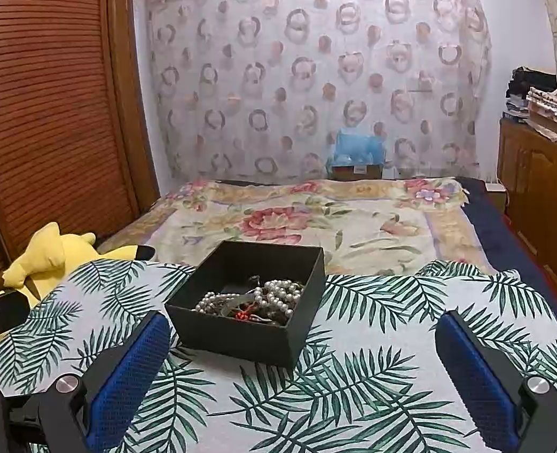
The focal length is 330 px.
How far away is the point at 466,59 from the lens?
5.303 feet

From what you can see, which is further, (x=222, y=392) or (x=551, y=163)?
(x=551, y=163)

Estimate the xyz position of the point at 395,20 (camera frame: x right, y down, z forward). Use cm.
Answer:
(70.4, -128.0, 165.4)

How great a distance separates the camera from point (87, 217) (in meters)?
1.158

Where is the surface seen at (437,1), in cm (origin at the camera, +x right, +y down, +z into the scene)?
(95.7, -140.4, 151.6)

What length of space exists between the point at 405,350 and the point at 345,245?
74.7cm

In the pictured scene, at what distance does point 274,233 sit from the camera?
117.0cm

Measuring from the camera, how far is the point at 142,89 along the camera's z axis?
86.37 inches

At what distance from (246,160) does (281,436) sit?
7.102 feet

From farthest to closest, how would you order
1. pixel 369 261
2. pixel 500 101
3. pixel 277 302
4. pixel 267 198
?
pixel 500 101
pixel 267 198
pixel 369 261
pixel 277 302

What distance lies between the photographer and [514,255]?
2.696 ft

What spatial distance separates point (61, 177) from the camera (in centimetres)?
101.5

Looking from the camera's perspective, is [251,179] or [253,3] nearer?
[253,3]

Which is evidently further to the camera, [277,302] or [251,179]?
[251,179]

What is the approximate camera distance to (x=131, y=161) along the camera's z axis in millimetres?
1427

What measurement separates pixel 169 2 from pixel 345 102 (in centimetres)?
147.9

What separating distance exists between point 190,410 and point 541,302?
388 millimetres

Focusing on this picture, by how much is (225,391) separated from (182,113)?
227.6 centimetres

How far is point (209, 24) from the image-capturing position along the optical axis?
1.907 m

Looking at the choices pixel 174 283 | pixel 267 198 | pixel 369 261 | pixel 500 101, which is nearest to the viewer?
pixel 174 283

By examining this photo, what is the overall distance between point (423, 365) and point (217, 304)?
217 mm

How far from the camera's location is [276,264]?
38.6 centimetres

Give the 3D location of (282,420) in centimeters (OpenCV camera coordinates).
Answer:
(0.1, 15.8, 23.6)
